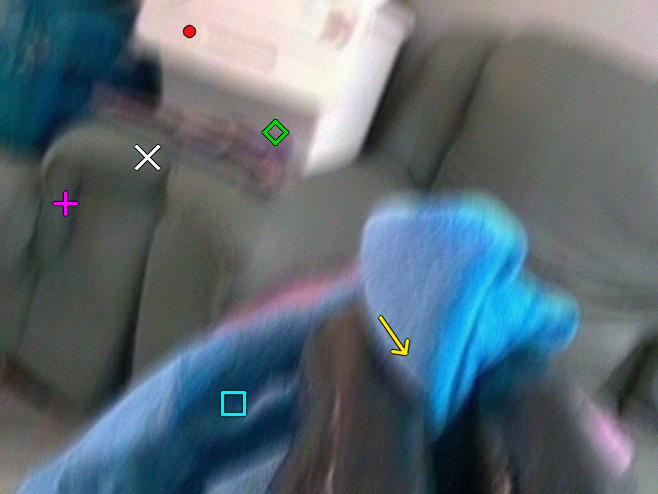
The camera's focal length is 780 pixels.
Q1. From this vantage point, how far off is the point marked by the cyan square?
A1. About 11.4 cm.

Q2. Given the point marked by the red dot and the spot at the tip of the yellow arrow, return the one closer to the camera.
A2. The spot at the tip of the yellow arrow.

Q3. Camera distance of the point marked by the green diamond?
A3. About 122.7 cm.

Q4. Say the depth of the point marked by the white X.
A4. About 111.8 cm.

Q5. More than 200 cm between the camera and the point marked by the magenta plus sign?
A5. No.

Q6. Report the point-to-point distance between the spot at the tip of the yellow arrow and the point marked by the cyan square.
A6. About 4.8 cm.

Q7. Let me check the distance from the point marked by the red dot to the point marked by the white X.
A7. About 23.4 cm.

